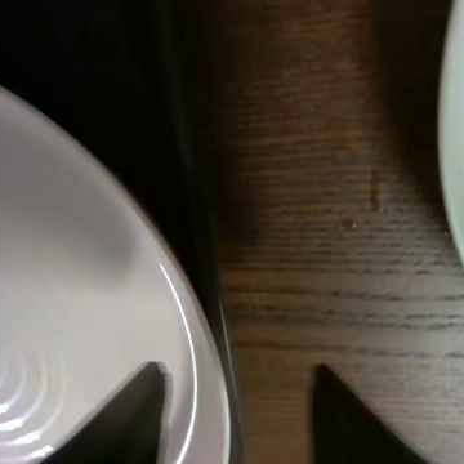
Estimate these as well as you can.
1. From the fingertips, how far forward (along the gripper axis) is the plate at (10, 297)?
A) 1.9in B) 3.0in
A
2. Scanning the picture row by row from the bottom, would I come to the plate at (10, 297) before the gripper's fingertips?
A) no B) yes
A
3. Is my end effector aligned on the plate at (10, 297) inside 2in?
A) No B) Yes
A
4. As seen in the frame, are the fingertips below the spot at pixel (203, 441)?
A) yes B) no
B
